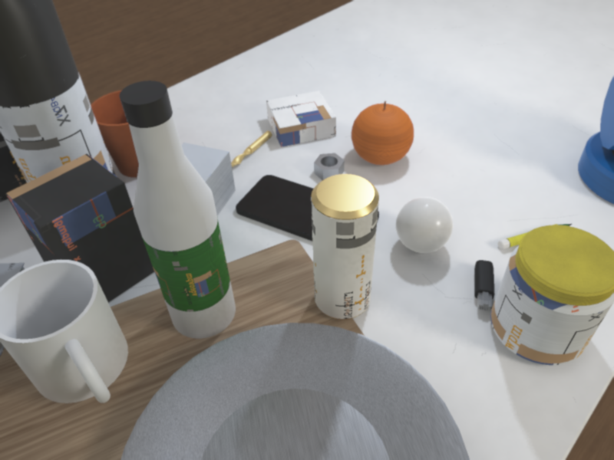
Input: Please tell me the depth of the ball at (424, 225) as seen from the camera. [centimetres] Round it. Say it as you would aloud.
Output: fifty centimetres
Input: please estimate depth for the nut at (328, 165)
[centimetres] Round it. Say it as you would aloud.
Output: sixty-five centimetres
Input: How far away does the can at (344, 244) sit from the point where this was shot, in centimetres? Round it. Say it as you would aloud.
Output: forty-one centimetres
